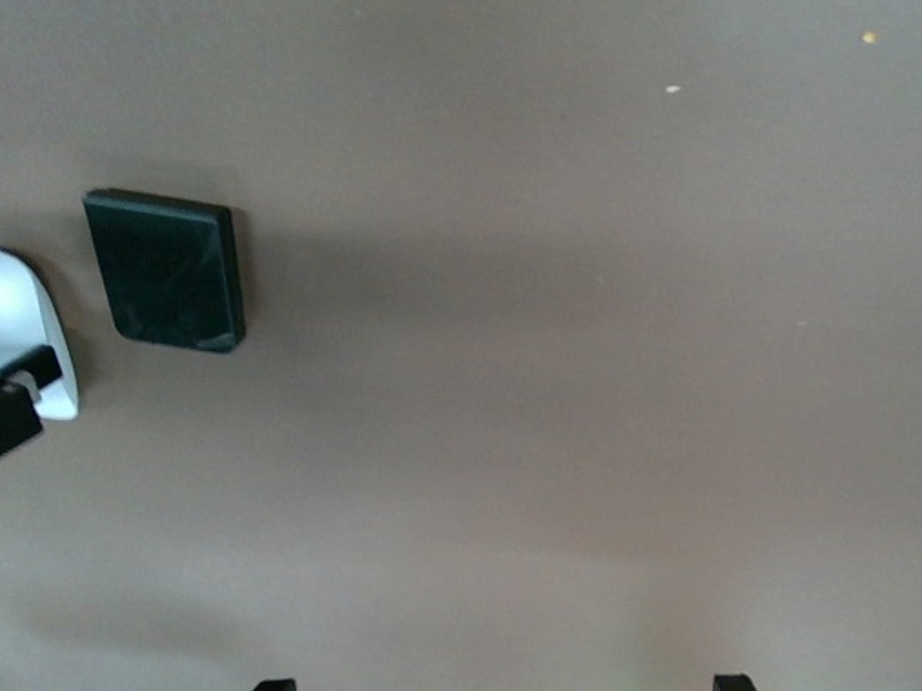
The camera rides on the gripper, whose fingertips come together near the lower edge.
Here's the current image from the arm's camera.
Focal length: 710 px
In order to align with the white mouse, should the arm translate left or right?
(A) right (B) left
B
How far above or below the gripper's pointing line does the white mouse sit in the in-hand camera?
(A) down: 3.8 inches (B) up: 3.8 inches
B
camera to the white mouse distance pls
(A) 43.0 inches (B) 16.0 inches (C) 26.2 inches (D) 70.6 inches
B
